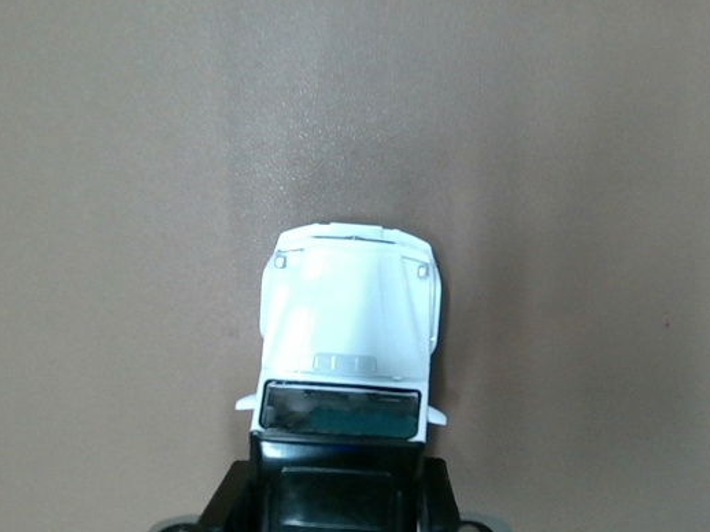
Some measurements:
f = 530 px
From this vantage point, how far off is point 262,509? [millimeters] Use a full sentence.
Looking through the camera, point 262,509 is about 129 mm away.

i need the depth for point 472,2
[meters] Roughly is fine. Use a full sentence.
The camera is separated from point 472,2 by 0.16 m.

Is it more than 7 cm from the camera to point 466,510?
yes

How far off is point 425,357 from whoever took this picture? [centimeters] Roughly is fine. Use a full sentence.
The distance between the lens and point 425,357 is 14 cm.

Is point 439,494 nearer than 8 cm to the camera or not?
no

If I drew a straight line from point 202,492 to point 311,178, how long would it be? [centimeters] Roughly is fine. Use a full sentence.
From point 202,492 to point 311,178 it is 11 cm.

